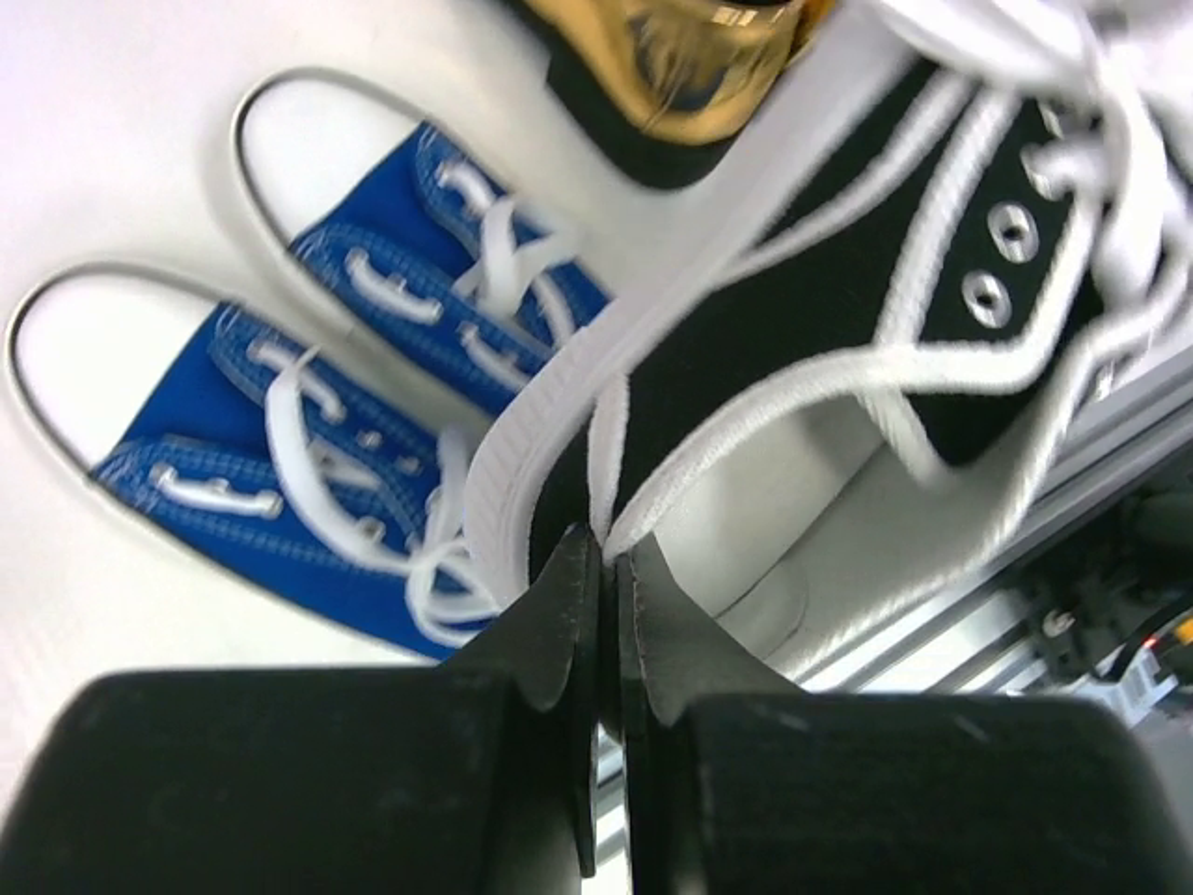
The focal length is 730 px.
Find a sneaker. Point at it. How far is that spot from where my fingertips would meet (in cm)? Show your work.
Where the fingertips would meet: at (610, 542), depth ≈ 14.9 cm
Sneaker: at (226, 433), depth ≈ 23.7 cm
Ahead = object depth - fingertip depth = 23.7 - 14.9 = 8.8 cm
Right of the fingertips ≈ -12.5 cm
Down from the fingertips ≈ -2.4 cm
Straight-line distance = √(ahead² + right² + down²) = √(8.8² + (-12.5)² + (-2.4)²) = 15.5 cm
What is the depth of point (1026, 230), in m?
0.133
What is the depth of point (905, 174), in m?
0.132
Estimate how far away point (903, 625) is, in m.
0.366
